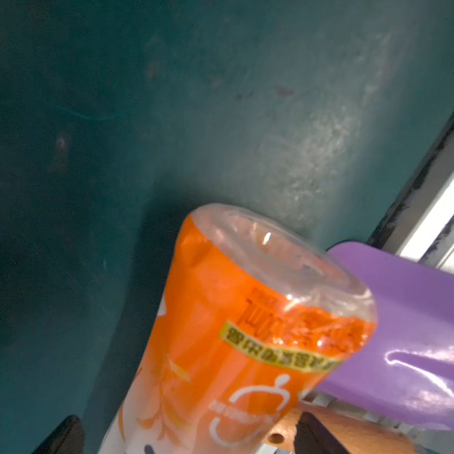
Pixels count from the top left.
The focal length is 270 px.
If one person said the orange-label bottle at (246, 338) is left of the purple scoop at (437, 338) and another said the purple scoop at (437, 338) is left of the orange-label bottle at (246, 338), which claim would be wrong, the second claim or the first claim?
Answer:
the second claim
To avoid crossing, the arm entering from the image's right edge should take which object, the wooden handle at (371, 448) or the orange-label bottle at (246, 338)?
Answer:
the wooden handle
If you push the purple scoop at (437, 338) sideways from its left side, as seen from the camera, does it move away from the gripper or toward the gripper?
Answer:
away from the gripper
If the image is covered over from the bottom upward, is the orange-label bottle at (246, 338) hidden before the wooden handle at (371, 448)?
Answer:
no
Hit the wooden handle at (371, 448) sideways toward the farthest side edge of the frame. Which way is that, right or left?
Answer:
left
